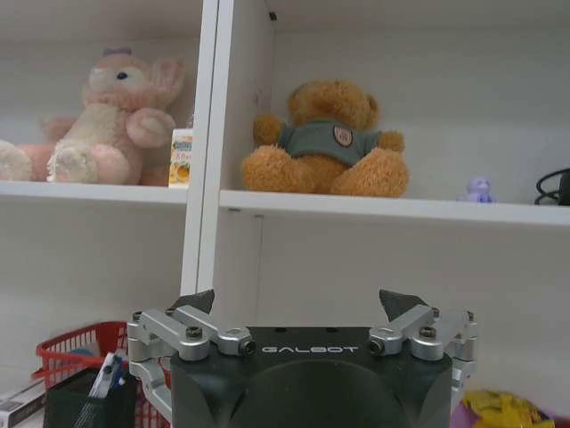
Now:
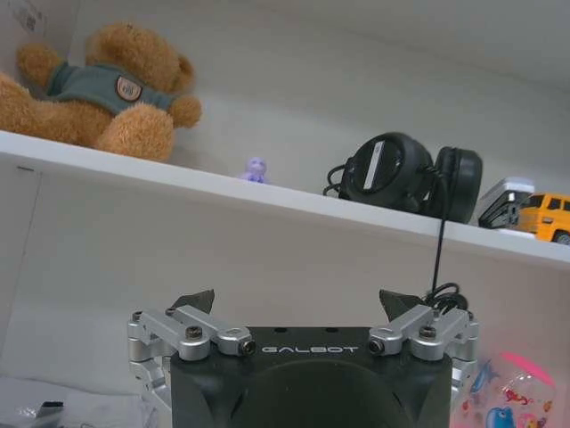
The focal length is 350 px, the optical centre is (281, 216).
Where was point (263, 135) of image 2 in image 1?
[452, 152]
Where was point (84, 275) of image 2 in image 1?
[307, 300]
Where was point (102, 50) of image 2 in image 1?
[314, 107]
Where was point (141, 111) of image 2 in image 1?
[380, 155]
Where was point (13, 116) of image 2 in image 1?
[289, 179]
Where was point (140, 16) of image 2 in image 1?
[322, 68]
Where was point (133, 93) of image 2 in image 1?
[347, 138]
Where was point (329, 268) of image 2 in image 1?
[546, 276]
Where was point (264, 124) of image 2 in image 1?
[451, 141]
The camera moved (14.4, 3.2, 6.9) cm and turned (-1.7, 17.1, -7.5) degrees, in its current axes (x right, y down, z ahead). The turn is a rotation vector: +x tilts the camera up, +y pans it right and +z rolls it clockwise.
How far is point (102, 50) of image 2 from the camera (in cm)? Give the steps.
In image 1: (314, 107)
Lens distortion: small
Without the rotation = (314, 107) rotated by (1.7, -17.1, 7.5) degrees = (224, 93)
Shift in x = 224 - 102 = 122 px
Pixels from centre = 224 - 281 = -57 px
Depth = (focal length * move right - pixels from centre * move ahead) / shift = (350 * 14.4 - (-57) * 6.9) / 122 = (5040 - (-393.3)) / 122 = 5433.3 / 122 = 44.5 cm
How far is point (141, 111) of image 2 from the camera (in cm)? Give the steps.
In image 1: (380, 155)
Lens distortion: small
Without the rotation = (380, 155) rotated by (1.7, -17.1, 7.5) degrees = (281, 153)
Shift in x = 281 - 141 = 140 px
Pixels from centre = 281 - 281 = 0 px
Depth = (focal length * move right - pixels from centre * move ahead) / shift = (350 * 14.4 - 0 * 6.9) / 140 = (5040 - 0) / 140 = 5040 / 140 = 36.0 cm
